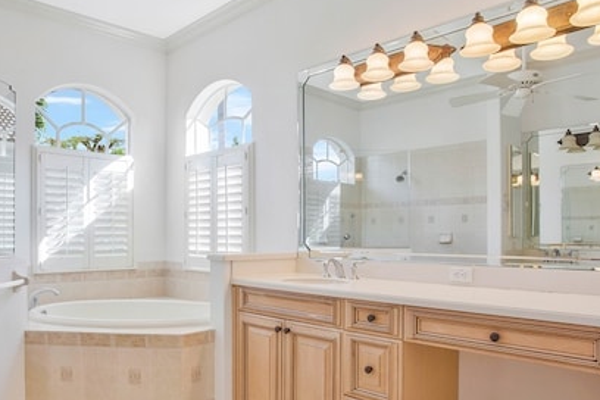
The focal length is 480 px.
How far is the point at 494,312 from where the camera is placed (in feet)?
5.94

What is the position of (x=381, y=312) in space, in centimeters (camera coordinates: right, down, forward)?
(35, 50, 214)

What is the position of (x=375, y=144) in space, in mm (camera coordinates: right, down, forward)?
(447, -330, 2999)

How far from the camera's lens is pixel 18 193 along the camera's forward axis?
3502 mm

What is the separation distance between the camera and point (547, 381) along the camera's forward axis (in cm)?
221

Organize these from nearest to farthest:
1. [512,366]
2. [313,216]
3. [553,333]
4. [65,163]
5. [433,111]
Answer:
1. [553,333]
2. [512,366]
3. [433,111]
4. [313,216]
5. [65,163]

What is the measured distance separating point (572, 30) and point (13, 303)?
318cm

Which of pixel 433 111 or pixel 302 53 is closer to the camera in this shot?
pixel 433 111

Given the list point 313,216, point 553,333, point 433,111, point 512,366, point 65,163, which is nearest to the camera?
point 553,333

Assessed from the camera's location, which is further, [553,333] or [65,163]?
[65,163]

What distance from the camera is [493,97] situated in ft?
8.26

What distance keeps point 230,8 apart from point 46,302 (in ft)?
9.17

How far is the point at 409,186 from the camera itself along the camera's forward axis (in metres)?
2.81

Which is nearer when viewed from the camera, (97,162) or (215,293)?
(215,293)

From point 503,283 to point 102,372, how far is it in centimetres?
222

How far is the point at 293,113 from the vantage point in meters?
3.42

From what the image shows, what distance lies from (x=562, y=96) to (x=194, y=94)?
2910 millimetres

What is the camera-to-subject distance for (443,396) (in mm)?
2345

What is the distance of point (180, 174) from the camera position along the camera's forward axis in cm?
436

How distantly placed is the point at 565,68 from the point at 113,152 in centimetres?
347

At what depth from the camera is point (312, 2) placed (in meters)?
3.35

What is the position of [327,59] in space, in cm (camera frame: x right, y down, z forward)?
(17, -92, 323)

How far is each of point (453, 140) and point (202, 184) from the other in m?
2.25
